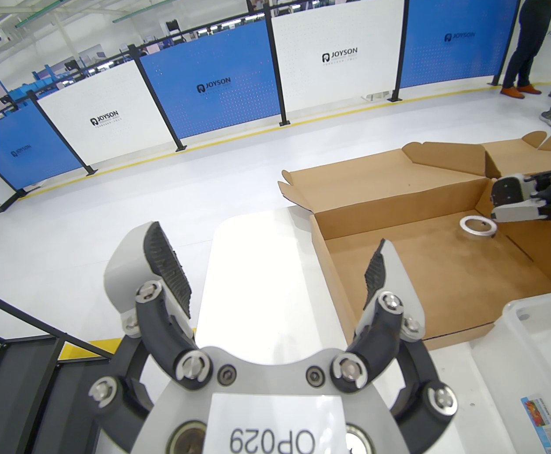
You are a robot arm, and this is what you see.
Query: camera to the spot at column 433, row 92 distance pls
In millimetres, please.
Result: ~2474 mm
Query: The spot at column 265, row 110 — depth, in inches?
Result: ~95.1 in
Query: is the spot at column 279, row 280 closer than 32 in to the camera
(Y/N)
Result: Y
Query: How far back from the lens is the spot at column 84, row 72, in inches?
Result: ~72.8 in
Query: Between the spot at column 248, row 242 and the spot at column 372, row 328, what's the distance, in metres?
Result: ~0.332 m
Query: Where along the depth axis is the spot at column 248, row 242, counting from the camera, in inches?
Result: ~15.6 in
